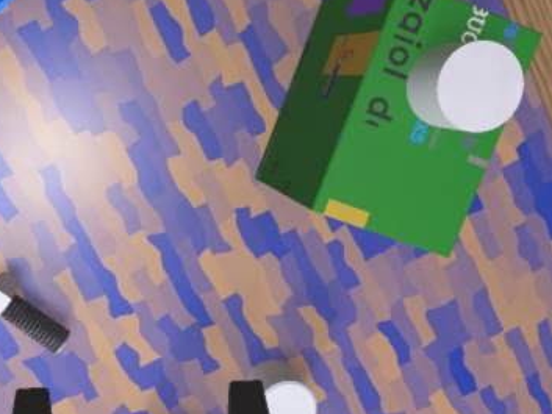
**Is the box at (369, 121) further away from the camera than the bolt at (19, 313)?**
No.

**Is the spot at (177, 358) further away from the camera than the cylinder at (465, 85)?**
Yes.

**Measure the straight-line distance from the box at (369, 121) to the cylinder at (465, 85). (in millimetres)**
Roughly 40 millimetres.

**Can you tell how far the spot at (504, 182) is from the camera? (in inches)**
Roughly 17.9 inches.

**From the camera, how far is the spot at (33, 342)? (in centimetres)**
Roughly 39.1 centimetres.

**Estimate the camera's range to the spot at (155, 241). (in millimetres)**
Roughly 400 millimetres.

